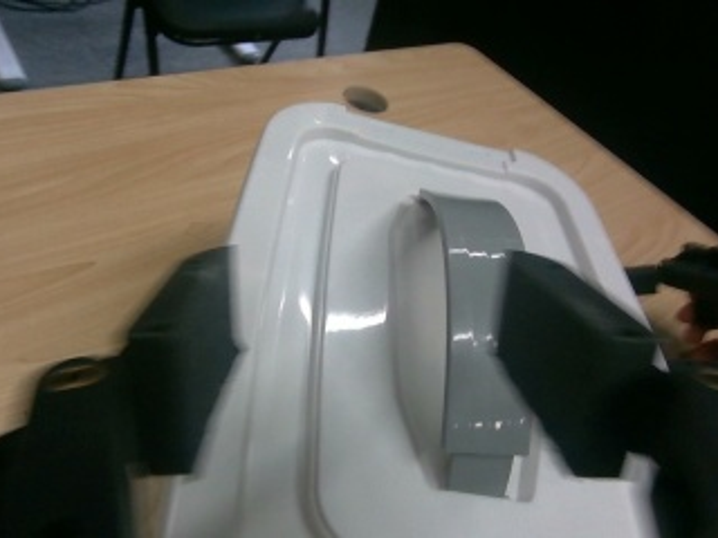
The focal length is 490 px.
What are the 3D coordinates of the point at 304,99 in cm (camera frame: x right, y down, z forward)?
(-5.6, -17.2, 49.1)

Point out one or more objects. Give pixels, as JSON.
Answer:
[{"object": "white lid", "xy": [353, 337]}, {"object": "grey handle", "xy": [470, 337]}]

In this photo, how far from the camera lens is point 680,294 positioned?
0.46m

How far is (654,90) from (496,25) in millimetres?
327

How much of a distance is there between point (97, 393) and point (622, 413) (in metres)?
0.07

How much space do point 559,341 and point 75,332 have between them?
272 mm

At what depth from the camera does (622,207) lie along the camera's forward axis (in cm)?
52.5

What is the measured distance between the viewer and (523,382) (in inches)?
3.63

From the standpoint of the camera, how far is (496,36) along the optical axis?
0.94 m

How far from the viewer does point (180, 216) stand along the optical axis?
0.35 metres

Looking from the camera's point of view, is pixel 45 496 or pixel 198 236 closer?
pixel 45 496

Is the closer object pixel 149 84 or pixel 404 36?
pixel 149 84

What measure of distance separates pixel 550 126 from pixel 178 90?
427mm

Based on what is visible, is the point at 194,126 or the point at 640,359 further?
the point at 194,126

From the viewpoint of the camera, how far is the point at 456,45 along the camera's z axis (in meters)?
0.68

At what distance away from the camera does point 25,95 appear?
0.38 meters

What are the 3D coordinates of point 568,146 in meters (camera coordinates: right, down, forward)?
(0.241, -0.141, 0.578)

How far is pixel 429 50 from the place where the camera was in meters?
0.65
